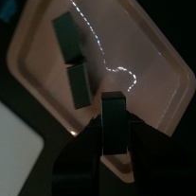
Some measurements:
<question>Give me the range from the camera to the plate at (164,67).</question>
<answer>19.6 cm</answer>
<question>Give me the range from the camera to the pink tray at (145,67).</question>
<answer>19.6 cm</answer>
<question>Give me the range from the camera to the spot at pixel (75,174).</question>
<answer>7.0 cm</answer>
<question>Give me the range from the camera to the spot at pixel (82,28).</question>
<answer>19.2 cm</answer>
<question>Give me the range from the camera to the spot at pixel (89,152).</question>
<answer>8.2 cm</answer>
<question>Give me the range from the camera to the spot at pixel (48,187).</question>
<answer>21.6 cm</answer>
